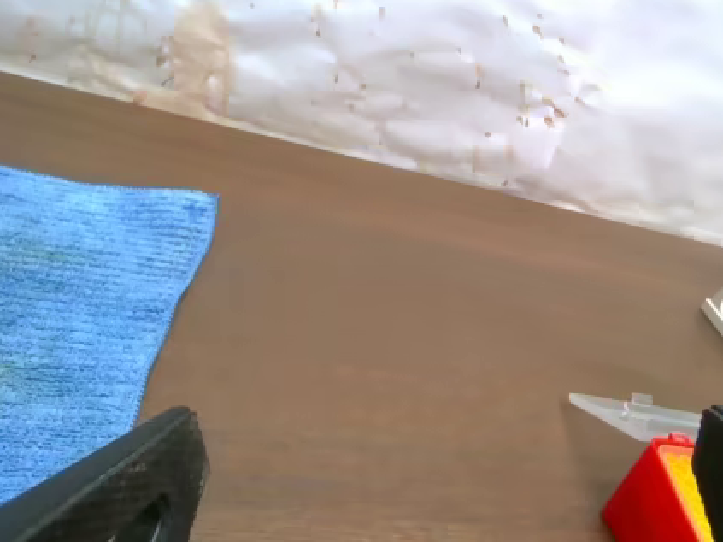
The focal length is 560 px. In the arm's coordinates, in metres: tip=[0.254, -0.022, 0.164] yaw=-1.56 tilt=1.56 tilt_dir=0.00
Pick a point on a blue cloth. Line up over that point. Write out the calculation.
Blue cloth: pixel (50, 260)
Going straight down, the gripper lands: below the picture
Error right in the picture ≈ -0.204 m
Error up in the picture ≈ 0.203 m
Picture right, in the arm's axes = (cos(yaw), sin(yaw)) = (cos(-1.56), sin(-1.56)) = (0.011, -1.000)
Picture up, in the arm's axes = (-sin(yaw), cos(yaw)) = (1.000, 0.011)
Move = error right · picture right + error up · picture up = -0.204 · (0.011, -1.000) + 0.203 · (1.000, 0.011) = (0.201, 0.206) m
New position = tip + move = (0.254, -0.022) + (0.201, 0.206) = (0.455, 0.184) m
Length of the move = √(0.201² + 0.206²) = 0.288 m
Lined up before moving (within 0.02 m)? 0.288 ≥ 0.02, so no
